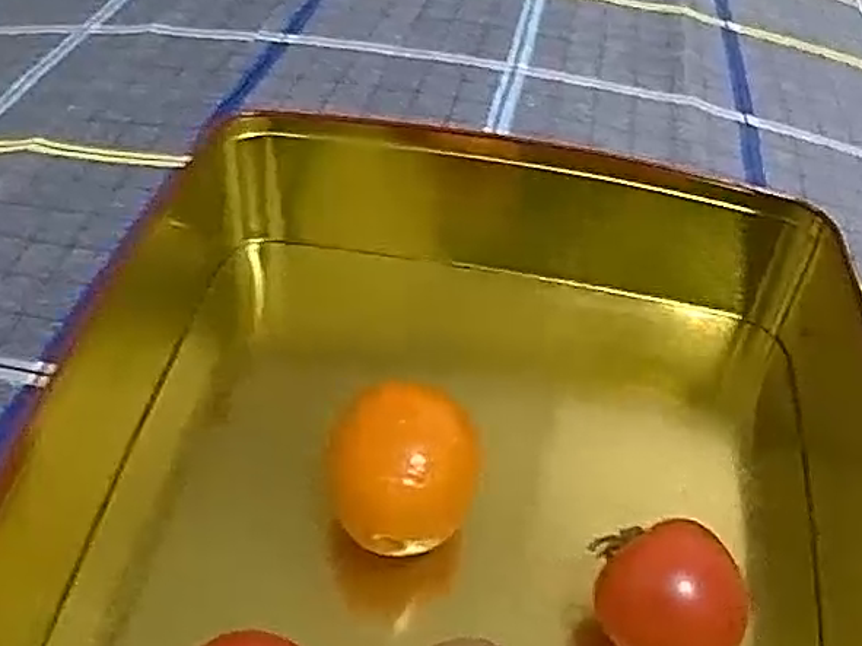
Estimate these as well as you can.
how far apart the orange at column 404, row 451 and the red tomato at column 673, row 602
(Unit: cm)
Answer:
6.4 cm
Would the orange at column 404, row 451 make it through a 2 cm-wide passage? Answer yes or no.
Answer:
No
